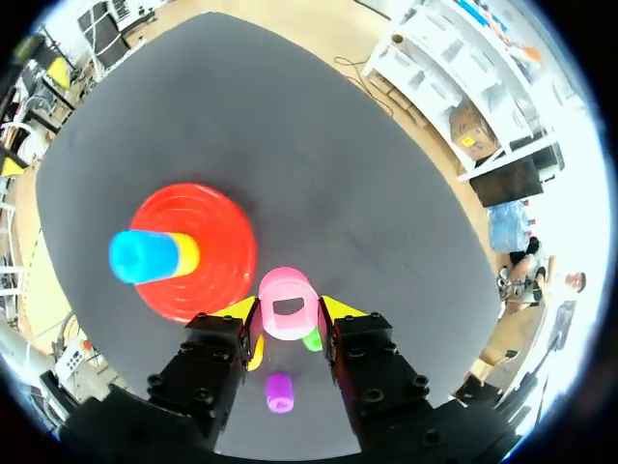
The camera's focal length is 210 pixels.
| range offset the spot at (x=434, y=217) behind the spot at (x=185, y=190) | 7.0 cm |
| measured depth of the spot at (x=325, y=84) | 27.8 cm |
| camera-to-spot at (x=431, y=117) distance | 102.4 cm |
